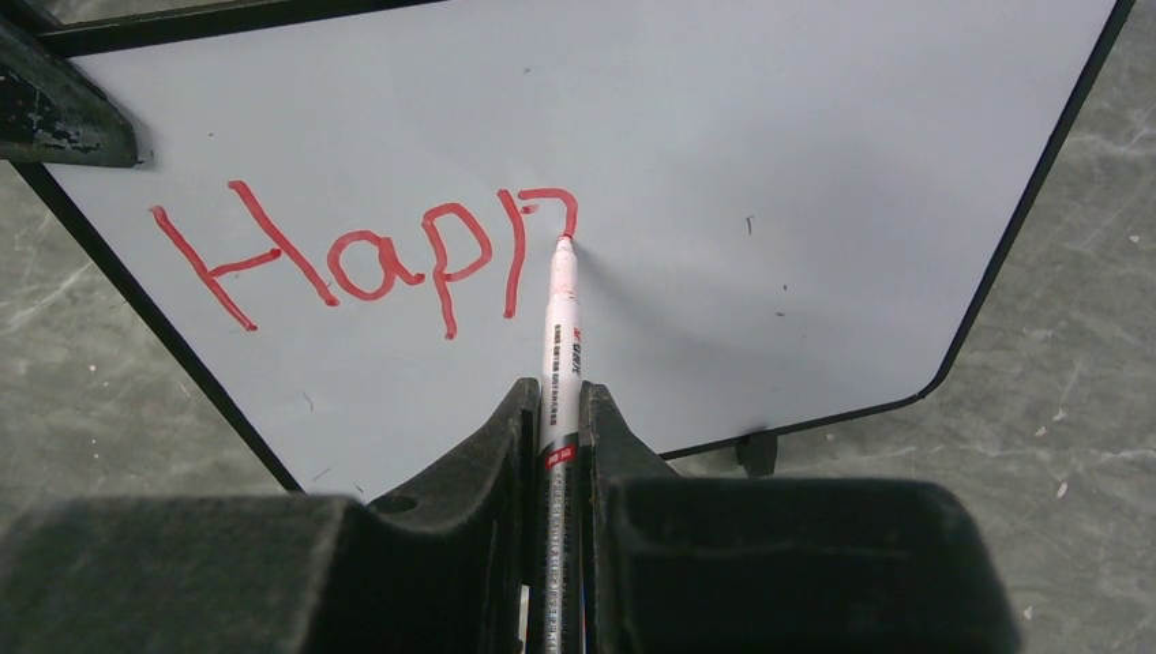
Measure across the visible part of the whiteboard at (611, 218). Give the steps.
Actual span: about 29.3 cm
Opposite edges: (143, 289), (1041, 154)
Apparent span = sqrt((1041 - 143)^2 + (289 - 154)^2) = 908 px
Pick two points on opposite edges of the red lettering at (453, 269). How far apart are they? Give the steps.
Actual span: about 1.7 cm
Opposite edges: (432, 274), (485, 264)
Apparent span = sqrt((485 - 432)^2 + (274 - 264)^2) = 54 px
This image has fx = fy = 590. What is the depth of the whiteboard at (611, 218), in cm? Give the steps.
Distance = focal length * actual span / apparent span = 590 * 29.3 / 908 = 19.0 cm
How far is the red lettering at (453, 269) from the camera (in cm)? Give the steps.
Distance = focal length * actual span / apparent span = 590 * 1.7 / 54 = 18.6 cm
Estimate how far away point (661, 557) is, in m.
0.03
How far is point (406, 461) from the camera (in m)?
0.25
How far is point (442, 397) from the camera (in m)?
0.23
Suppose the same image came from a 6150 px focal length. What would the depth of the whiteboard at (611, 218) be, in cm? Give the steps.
Distance = focal length * actual span / apparent span = 6150 * 29.3 / 908 = 198.5 cm
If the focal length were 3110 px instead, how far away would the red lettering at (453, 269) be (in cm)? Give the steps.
Distance = focal length * actual span / apparent span = 3110 * 1.7 / 54 = 97.9 cm
